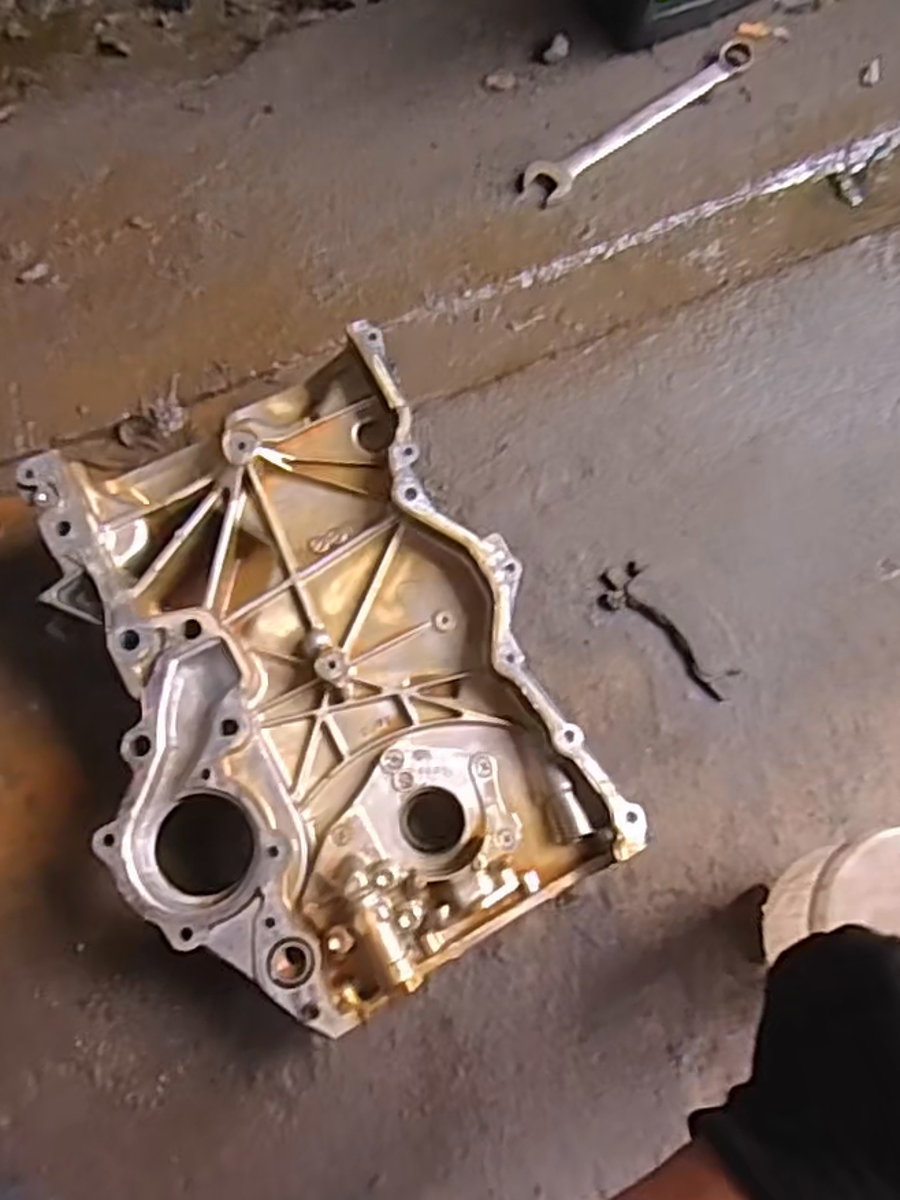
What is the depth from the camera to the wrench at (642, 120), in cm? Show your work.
Opposite edges: (523, 195), (753, 53)
Real size across the view ~ 24.0 cm
Size in the image = sqrt((753 - 523)**2 + (195 - 53)**2) = 270 px
Focal length ~ 820 px
Depth = focal length * real size / size in the image = 820 * 24.0 / 270 = 72.9 cm
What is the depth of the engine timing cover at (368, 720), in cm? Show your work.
Opposite edges: (48, 451), (343, 1036)
Real size across the view ~ 43.1 cm
Size in the image = sqrt((343 - 48)**2 + (1036 - 451)**2) = 655 px
Depth = focal length * real size / size in the image = 820 * 43.1 / 655 = 54.0 cm
